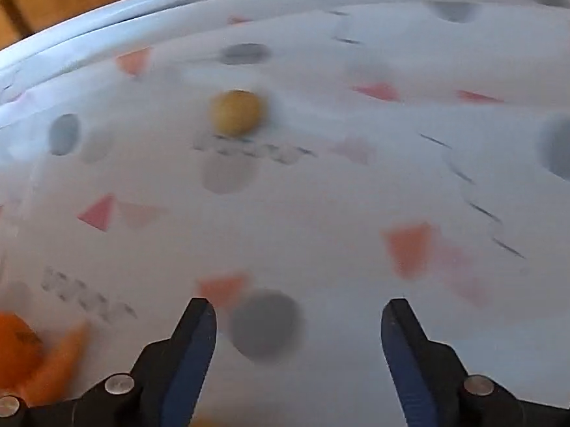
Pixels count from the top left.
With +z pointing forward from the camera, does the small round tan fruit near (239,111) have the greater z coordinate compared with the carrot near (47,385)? yes
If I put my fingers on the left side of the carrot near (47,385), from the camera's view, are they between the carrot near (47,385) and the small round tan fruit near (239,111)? no
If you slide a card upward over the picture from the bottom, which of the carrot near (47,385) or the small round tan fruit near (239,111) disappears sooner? the carrot
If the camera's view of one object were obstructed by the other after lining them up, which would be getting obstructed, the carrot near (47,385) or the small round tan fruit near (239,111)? the small round tan fruit
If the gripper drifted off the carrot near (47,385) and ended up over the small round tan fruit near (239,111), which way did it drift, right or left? right
